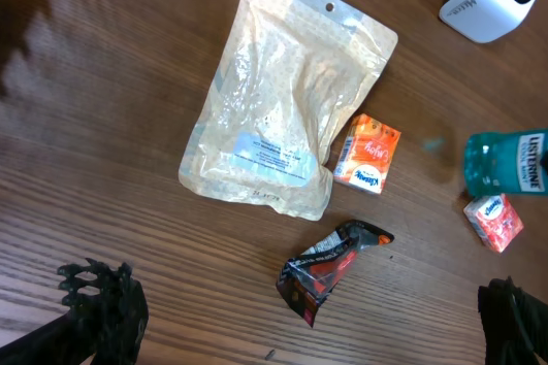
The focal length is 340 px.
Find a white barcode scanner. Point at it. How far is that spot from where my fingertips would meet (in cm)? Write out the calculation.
Where the fingertips would meet: at (313, 298), depth ≈ 9.5 cm
White barcode scanner: at (484, 14), depth ≈ 38.6 cm
Forward = object depth - fingertip depth = 38.6 - 9.5 = 29.1 cm
Right of the fingertips ≈ 19.6 cm
Down from the fingertips ≈ -22.6 cm
Total distance = √(forward² + right² + down²) = √(29.1² + 19.6² + (-22.6)²) = 41.7 cm
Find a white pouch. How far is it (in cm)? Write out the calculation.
Location: (308, 50)
Edge pixels: (214, 76), (344, 124)
Size in pixels = √((344 - 214)² + (124 - 76)²) = 139 px
Physical size ≈ 13.3 cm
Distance from the camera = focal length × physical size / size in pixels = 340 × 13.3 / 139 = 32.5 cm
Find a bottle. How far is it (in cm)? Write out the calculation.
Location: (505, 170)
Edge pixels: (531, 131), (539, 194)
Size in pixels = √((539 - 531)² + (194 - 131)²) = 64 px
Physical size ≈ 6.4 cm
Distance from the camera = focal length × physical size / size in pixels = 340 × 6.4 / 64 = 34.0 cm
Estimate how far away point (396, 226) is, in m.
0.41
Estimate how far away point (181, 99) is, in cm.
30.8
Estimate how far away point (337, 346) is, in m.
0.38
